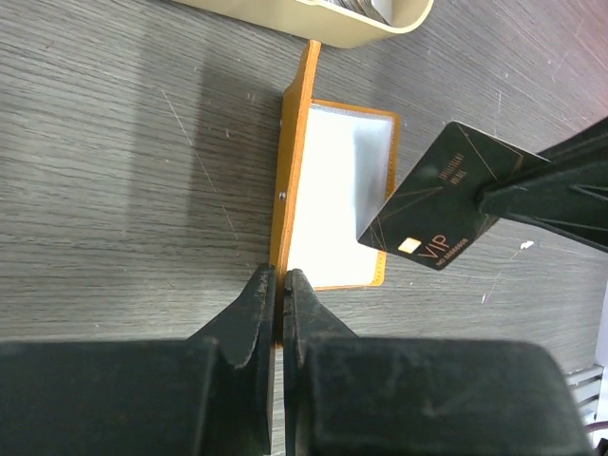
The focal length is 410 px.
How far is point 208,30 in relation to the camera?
0.183m

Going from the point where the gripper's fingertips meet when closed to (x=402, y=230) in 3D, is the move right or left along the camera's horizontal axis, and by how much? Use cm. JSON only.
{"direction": "right", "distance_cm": 6.1}

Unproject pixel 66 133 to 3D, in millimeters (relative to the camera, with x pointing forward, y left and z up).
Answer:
(151, 90, 36)

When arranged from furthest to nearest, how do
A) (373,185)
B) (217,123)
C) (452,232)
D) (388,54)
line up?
(388,54)
(373,185)
(452,232)
(217,123)

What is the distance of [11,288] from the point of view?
14.4cm

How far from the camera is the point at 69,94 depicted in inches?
5.91

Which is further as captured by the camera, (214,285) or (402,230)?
(402,230)

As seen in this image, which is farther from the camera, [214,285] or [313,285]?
[313,285]

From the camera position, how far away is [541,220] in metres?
0.189

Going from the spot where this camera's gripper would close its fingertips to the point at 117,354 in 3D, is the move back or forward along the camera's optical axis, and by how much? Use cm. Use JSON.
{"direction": "back", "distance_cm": 11.6}

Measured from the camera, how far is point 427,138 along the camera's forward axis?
11.65 inches

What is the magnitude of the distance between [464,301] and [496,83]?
0.605 ft

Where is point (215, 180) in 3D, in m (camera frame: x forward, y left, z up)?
(0.192, 0.042, 0.023)

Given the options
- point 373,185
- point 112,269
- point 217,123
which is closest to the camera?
point 112,269

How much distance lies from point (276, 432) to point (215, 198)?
13.9 cm

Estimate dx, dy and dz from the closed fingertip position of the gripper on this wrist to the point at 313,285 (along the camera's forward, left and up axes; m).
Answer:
(0.079, -0.015, -0.013)

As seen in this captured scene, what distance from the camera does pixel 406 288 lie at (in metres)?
0.297

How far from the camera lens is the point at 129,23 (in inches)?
6.36

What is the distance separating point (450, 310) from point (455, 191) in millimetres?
172

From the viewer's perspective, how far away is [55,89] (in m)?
0.147

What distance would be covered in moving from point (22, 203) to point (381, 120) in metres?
0.188

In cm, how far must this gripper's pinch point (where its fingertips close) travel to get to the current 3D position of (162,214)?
6.5

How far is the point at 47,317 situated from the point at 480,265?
32.7 cm

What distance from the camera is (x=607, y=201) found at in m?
0.172

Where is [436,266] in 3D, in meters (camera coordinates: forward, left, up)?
(0.232, -0.073, -0.021)

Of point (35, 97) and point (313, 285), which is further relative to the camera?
point (313, 285)

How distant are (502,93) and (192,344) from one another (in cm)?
38.8
